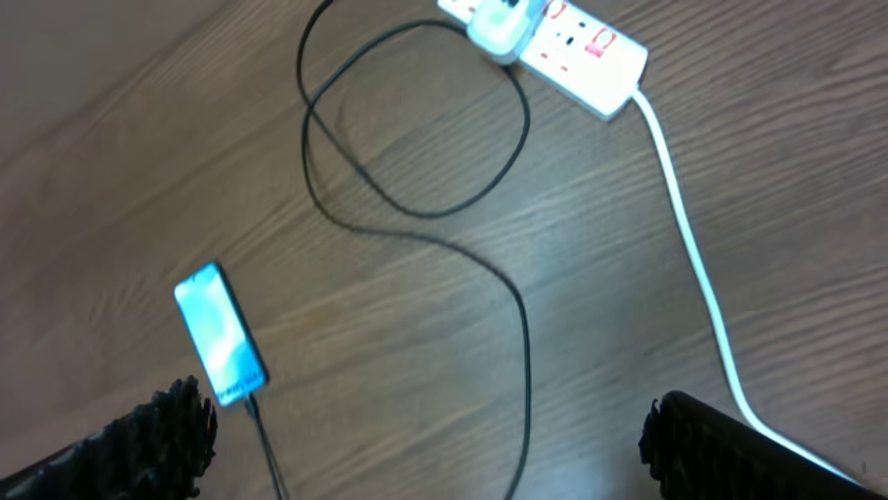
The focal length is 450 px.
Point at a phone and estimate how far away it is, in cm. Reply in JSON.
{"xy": [204, 297], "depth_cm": 53.5}
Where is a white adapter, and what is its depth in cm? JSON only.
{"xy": [504, 22], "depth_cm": 38.6}
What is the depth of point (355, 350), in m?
0.49
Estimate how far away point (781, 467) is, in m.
0.06
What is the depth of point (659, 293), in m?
0.40
